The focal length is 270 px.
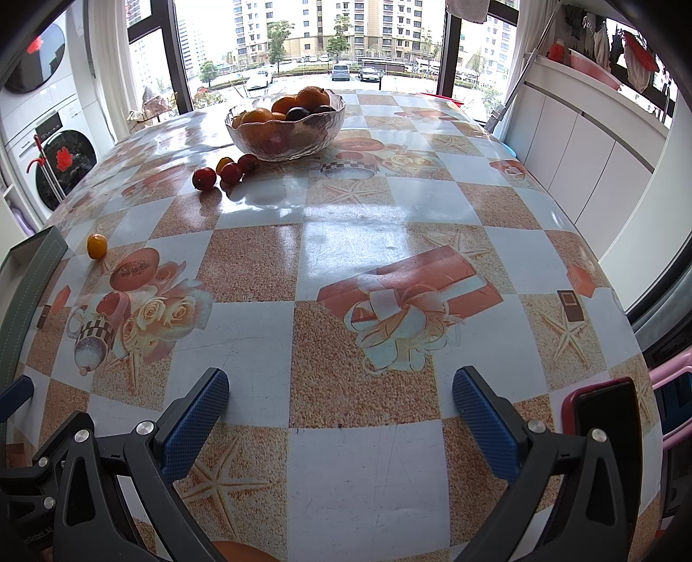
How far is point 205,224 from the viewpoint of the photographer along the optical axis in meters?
0.180

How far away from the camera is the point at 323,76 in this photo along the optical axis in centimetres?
268.5

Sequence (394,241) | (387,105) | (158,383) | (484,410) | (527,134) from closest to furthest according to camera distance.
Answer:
(484,410), (158,383), (394,241), (387,105), (527,134)

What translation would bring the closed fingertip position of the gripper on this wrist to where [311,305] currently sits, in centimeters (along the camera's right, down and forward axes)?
(-1.6, -3.2, 0.8)

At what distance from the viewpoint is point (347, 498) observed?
0.275 ft

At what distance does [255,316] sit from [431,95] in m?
1.779

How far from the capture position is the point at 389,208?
18.4cm

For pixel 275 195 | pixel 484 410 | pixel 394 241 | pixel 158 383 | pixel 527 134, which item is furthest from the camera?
pixel 527 134

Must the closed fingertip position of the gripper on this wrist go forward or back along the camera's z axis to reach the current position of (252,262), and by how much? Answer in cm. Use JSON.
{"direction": "forward", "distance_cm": 2.6}

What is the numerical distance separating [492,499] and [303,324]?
12.6cm

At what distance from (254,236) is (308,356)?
0.307ft

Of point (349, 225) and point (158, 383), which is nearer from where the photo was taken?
point (158, 383)

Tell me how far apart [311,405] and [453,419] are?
64 millimetres

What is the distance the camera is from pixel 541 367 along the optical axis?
11.1 centimetres

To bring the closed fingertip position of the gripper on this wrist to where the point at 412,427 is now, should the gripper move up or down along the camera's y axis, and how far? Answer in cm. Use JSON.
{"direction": "down", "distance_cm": 2.0}

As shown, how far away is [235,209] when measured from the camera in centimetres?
18.8

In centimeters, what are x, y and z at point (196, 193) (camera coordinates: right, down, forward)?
(-13.2, -9.4, 20.8)

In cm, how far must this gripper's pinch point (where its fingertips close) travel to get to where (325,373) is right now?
1.5

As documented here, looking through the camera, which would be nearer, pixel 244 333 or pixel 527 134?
pixel 244 333

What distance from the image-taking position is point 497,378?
0.111m

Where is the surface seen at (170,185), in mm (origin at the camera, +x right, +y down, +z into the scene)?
(-179, -117, 224)

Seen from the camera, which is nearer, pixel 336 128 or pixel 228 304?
pixel 228 304

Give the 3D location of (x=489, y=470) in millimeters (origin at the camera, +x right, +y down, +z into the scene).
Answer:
(67, 78, 85)

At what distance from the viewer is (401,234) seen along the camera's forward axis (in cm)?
16.8

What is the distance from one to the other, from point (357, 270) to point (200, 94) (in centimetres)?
345.3

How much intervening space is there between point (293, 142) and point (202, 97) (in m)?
3.302

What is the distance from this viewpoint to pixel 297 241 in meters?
0.164
